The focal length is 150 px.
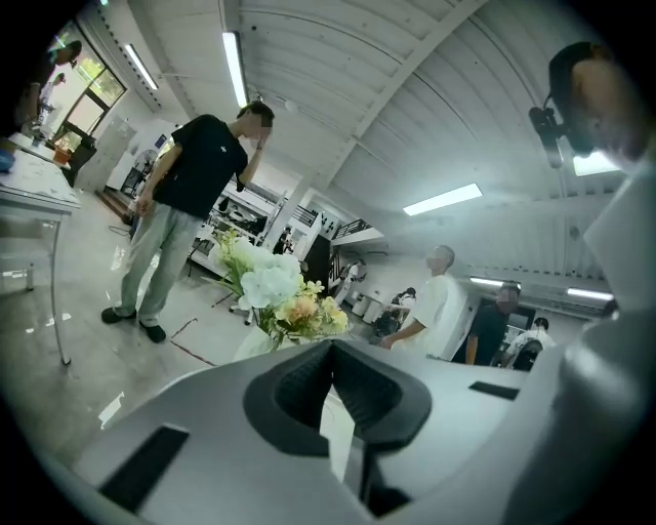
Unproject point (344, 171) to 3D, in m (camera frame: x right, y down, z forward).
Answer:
(0.306, -1.718, 2.621)

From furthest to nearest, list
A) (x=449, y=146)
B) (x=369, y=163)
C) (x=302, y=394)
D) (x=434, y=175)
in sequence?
1. (x=369, y=163)
2. (x=434, y=175)
3. (x=449, y=146)
4. (x=302, y=394)

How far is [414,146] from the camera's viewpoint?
1.481 meters

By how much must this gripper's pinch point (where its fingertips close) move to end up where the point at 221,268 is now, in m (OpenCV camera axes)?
(-0.168, -0.047, 0.095)

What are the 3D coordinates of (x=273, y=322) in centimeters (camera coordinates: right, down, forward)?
(-9.1, 9.7, 23.7)

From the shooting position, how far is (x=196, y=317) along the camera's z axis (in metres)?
1.239

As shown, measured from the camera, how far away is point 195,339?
3.225ft

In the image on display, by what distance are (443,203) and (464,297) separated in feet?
9.848

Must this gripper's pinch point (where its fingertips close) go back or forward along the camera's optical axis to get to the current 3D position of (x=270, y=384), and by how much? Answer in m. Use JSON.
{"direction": "back", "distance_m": 0.057}

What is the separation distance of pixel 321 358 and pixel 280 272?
137mm

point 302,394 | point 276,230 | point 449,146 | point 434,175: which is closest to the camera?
point 302,394

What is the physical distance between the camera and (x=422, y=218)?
2.752 m

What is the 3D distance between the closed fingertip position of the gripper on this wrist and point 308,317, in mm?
146

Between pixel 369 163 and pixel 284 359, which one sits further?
pixel 369 163

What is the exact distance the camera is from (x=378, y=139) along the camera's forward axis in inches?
65.31

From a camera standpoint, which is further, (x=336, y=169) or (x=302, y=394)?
(x=336, y=169)

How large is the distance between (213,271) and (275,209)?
60.50 inches

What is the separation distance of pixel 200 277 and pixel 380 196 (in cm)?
352.1

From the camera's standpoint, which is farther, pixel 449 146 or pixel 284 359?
pixel 449 146

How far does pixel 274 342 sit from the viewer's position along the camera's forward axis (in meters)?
0.238

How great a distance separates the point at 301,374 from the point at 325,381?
0.033 meters

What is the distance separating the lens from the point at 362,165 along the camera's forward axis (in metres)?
2.274

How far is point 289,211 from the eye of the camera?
303.8 cm

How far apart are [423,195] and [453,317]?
301.4 centimetres

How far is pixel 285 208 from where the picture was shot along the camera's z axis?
9.872ft

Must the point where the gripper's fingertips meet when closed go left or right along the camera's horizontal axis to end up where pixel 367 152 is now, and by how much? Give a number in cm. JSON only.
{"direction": "right", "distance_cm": 56.7}

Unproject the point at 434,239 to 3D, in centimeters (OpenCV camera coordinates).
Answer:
(241.2, -55.6, 310.7)
